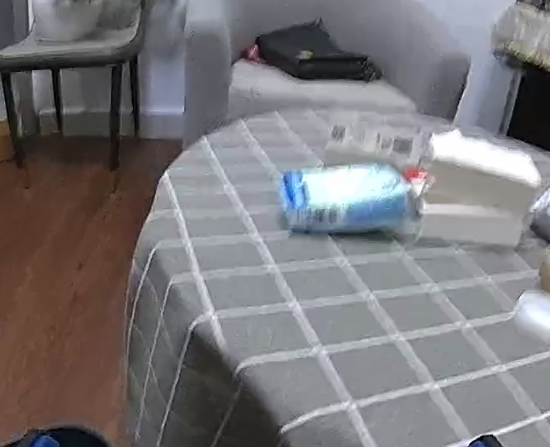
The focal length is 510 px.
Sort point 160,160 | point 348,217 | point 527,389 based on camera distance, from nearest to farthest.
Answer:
point 527,389, point 348,217, point 160,160

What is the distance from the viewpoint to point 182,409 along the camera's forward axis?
254 mm

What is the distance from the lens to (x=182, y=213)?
31.0 centimetres

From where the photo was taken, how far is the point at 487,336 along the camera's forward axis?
23.5 centimetres

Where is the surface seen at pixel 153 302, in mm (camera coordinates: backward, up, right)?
(-271, -43, -67)

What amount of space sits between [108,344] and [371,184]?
30.29 inches

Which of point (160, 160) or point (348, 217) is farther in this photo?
point (160, 160)

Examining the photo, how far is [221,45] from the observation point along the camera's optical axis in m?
1.128

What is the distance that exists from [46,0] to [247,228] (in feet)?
4.446

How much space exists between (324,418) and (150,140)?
5.842 feet

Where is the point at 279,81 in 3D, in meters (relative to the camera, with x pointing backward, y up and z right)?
(-1.295, 0.373, 0.013)

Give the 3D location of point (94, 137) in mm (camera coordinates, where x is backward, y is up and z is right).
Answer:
(-1856, 345, -688)

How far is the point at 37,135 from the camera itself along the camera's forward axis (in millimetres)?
1869

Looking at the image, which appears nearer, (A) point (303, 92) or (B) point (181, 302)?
(B) point (181, 302)

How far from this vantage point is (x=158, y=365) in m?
0.265

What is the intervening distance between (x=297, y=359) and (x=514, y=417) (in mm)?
99

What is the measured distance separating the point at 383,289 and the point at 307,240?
0.057 meters

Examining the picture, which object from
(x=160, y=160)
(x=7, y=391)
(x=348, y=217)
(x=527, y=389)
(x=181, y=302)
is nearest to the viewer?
(x=527, y=389)

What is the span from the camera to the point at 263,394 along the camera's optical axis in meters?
0.195

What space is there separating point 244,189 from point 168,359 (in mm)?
139

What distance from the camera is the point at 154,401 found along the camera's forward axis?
278 mm

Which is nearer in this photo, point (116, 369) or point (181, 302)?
point (181, 302)

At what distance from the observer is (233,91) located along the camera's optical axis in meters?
1.202
